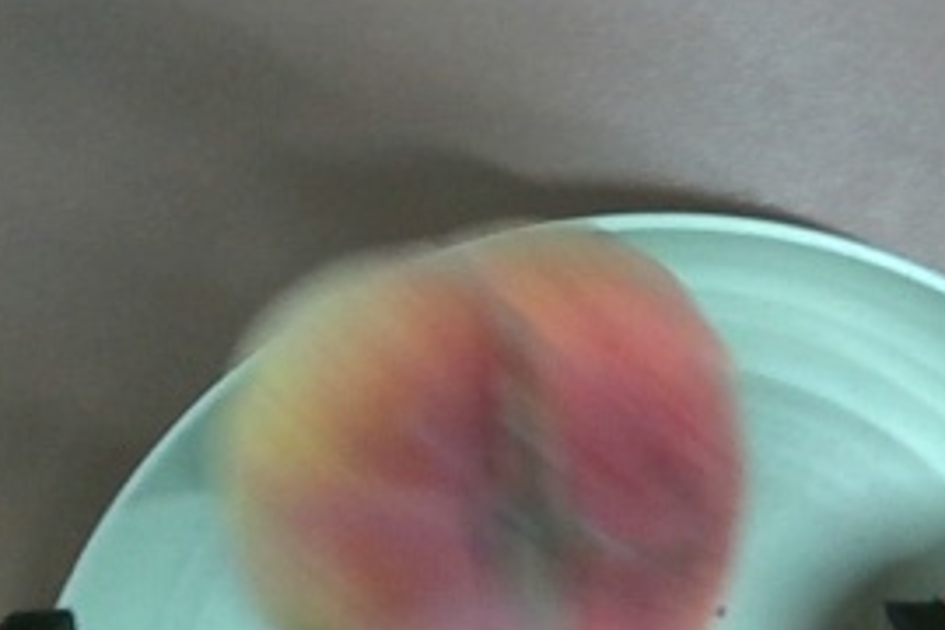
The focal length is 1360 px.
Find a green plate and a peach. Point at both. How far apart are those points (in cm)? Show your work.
Green plate: pixel (932, 449), depth ≈ 25.5 cm
Peach: pixel (481, 449), depth ≈ 19.9 cm
Gap across the image ≈ 8.2 cm
Depth gap = 25.5 − 19.9 = 5.6 cm
Distance = √(gap across the image² + depth gap²) = √(8.2² + 5.6²) = 9.9 cm
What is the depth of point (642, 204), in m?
0.26
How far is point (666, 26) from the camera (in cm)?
25.6
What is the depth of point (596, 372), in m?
0.21
